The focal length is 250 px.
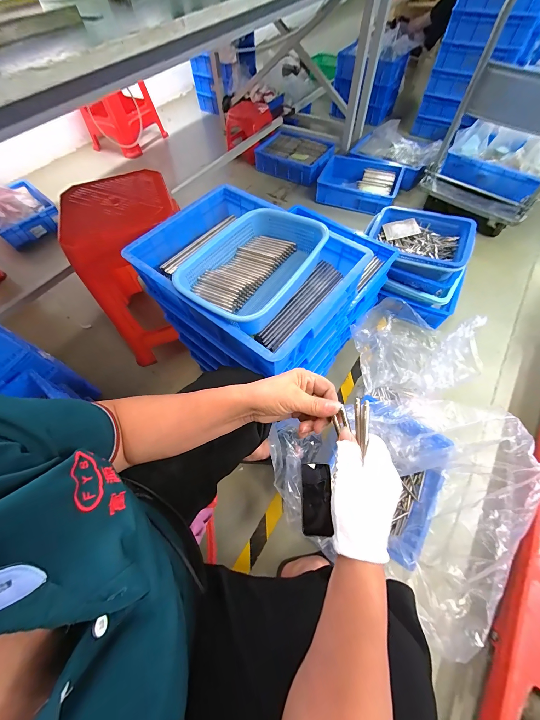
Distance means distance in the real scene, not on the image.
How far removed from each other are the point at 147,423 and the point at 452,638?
0.663 metres

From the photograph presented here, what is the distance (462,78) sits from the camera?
57.61 inches

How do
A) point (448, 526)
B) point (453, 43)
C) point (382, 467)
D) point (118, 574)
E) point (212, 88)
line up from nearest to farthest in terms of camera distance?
point (118, 574)
point (382, 467)
point (448, 526)
point (453, 43)
point (212, 88)

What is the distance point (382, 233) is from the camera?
3.065 feet

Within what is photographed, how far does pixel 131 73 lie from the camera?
50.1 centimetres

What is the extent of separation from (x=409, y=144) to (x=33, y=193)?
1977 mm

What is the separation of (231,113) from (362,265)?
1.763m

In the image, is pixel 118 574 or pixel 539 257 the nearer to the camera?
pixel 118 574

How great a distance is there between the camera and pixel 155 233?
1.724 ft

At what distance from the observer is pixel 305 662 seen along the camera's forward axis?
0.246m

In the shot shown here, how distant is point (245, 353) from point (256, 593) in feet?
1.254

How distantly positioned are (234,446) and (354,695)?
0.276 m

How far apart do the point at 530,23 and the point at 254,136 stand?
4.723ft

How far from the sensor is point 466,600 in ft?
1.591

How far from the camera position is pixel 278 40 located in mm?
1797

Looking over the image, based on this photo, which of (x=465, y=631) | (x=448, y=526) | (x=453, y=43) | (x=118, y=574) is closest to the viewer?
(x=118, y=574)

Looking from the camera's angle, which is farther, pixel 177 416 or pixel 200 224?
pixel 200 224

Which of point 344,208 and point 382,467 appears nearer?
point 382,467

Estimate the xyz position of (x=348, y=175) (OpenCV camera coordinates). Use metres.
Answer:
(0.444, -1.047, 1.423)

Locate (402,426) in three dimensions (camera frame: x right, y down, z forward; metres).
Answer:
(0.289, 0.145, 0.548)

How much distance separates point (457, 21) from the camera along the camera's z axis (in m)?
1.314

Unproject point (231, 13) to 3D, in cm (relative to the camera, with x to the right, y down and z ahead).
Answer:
(-8.1, -73.0, 52.9)

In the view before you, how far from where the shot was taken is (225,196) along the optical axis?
0.599m
